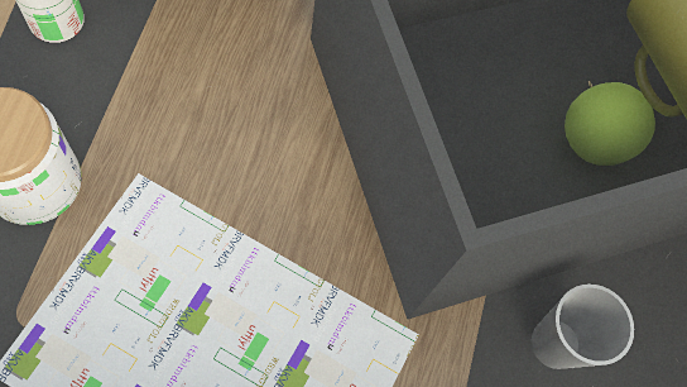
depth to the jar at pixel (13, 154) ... 607 millimetres
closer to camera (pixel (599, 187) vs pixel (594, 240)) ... pixel (594, 240)
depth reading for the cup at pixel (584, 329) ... 701 millimetres
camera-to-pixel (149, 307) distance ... 689 millimetres
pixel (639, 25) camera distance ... 676 millimetres
